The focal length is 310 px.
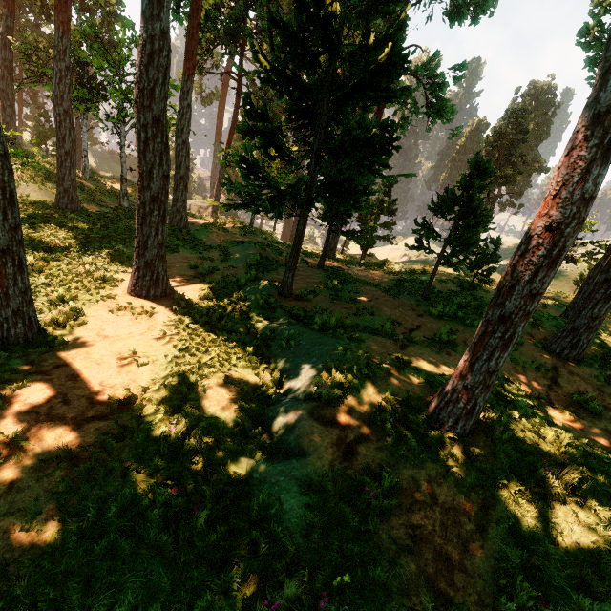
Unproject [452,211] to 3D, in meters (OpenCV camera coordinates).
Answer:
(6.17, -3.93, 12.77)

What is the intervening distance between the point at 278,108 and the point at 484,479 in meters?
55.4

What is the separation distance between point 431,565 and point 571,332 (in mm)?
9838

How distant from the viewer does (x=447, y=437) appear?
5605 millimetres

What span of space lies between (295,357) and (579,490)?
595cm

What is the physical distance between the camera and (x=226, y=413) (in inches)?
249

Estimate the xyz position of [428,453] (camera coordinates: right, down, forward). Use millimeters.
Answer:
(2129, 2576, 5301)

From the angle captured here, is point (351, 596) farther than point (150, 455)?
No

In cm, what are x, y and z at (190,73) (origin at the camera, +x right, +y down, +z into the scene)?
(-700, -1408, 1858)

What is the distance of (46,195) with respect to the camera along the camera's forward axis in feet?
65.1

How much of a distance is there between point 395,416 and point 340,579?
292cm

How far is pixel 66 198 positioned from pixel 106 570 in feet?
71.3

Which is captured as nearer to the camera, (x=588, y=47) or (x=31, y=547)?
(x=31, y=547)

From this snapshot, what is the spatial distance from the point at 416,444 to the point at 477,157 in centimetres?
1209

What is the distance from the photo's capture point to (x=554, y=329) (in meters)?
12.1

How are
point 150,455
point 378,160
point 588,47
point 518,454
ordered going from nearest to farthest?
1. point 150,455
2. point 518,454
3. point 378,160
4. point 588,47

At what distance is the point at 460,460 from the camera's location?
5.29 m

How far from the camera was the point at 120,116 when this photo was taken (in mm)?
19625

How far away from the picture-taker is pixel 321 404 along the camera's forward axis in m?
6.20

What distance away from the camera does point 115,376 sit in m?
6.66

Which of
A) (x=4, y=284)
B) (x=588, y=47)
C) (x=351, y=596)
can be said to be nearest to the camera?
(x=351, y=596)

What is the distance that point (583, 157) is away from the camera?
13.0 ft
